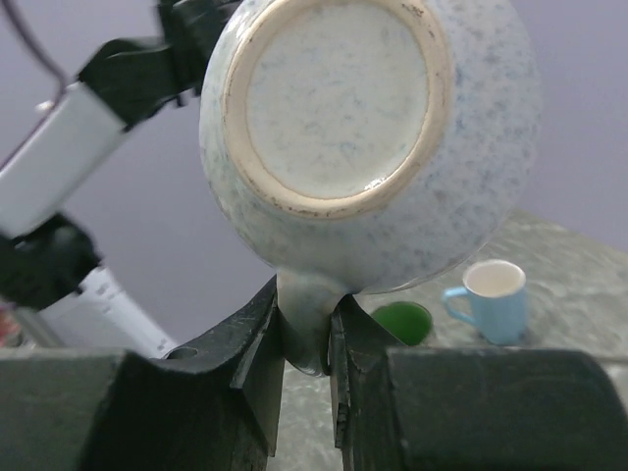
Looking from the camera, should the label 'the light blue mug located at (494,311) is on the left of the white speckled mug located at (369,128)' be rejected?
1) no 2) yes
2
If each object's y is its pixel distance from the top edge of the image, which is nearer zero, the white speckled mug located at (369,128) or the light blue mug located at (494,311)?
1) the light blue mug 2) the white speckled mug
2
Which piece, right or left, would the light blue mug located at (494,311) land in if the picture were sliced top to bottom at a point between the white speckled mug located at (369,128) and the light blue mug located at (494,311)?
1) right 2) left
1
